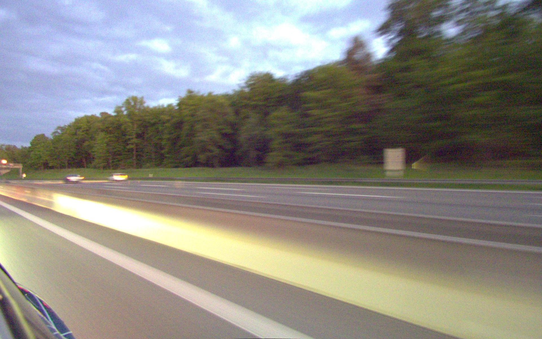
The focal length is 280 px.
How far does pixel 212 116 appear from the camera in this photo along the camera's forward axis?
168 feet

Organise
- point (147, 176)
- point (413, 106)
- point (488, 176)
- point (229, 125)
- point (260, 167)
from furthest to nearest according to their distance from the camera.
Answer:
point (147, 176)
point (229, 125)
point (260, 167)
point (413, 106)
point (488, 176)

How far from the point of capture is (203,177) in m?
42.6

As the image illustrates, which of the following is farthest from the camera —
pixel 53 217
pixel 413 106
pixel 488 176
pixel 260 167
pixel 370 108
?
pixel 260 167

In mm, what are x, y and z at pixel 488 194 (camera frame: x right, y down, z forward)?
(12260, 1395, 15586)

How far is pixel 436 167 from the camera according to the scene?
28.9 m

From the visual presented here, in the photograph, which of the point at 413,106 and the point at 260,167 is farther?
the point at 260,167

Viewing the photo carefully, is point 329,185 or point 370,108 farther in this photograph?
point 370,108

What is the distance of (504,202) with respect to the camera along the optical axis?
1190 cm

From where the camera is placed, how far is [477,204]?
37.3 feet

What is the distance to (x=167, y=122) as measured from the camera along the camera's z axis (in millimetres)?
78522

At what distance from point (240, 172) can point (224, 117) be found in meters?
11.6

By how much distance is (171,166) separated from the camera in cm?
7211

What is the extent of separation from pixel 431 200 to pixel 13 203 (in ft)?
69.9

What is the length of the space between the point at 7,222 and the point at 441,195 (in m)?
18.9

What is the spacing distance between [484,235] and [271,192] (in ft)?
55.1

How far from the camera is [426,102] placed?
1165 inches

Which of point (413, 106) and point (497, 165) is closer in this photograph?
point (497, 165)

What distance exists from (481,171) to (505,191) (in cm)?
916

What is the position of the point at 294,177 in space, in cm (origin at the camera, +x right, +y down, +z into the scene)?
(314, 102, 3153)

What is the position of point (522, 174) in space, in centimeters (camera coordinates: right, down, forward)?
(2132, 50, 2343)

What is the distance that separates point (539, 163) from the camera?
79.9 feet

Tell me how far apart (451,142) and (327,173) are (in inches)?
565
